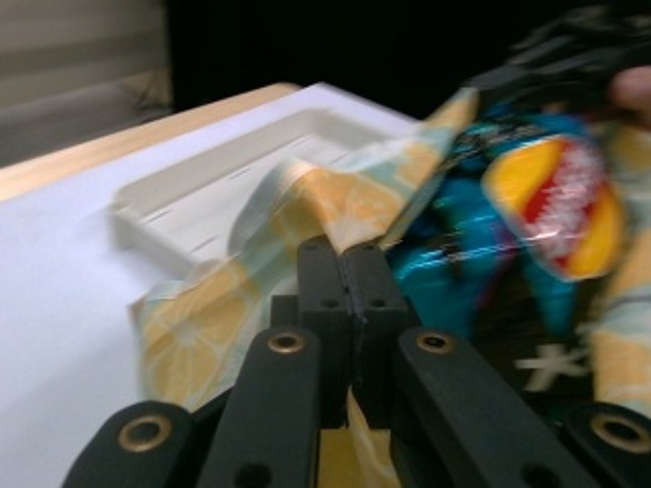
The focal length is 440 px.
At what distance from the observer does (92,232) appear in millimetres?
344

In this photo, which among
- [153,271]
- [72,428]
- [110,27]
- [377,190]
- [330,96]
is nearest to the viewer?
[377,190]

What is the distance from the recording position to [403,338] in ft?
0.245

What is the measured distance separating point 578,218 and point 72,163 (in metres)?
0.456

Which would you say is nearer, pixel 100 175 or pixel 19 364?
pixel 19 364

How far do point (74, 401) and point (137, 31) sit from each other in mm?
1664

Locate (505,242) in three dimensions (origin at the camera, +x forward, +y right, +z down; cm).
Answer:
(13.3, 5.2, 0.0)

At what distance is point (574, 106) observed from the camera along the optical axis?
240mm

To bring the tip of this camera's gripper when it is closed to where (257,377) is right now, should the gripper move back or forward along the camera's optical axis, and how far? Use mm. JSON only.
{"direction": "back", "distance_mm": 50}

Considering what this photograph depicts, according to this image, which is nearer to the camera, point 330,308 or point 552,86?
point 330,308

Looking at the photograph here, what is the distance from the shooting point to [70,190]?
38.1 cm

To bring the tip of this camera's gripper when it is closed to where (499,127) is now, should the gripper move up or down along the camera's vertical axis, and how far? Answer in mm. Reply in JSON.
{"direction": "up", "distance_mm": 55}

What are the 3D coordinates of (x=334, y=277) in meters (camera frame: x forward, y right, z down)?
(0.091, 0.002, 0.007)

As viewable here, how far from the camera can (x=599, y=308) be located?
0.135 meters

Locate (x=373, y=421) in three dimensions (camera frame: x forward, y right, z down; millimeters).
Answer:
(82, 9, 33)

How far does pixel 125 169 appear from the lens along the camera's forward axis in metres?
0.424

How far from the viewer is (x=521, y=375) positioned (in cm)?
13.4

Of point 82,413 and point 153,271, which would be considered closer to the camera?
point 82,413

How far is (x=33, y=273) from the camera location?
0.990 ft

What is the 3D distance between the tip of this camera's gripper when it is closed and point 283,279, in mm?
17

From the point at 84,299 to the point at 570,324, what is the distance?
28.7 centimetres

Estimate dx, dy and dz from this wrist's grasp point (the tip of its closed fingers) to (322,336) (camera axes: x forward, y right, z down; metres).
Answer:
(-0.034, -0.002, 0.009)

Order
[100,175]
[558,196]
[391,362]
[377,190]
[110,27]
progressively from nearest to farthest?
1. [391,362]
2. [377,190]
3. [558,196]
4. [100,175]
5. [110,27]

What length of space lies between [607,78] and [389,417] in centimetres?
23.4

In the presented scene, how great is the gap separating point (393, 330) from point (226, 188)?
376mm

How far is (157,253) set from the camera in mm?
321

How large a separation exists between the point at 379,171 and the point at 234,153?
0.339m
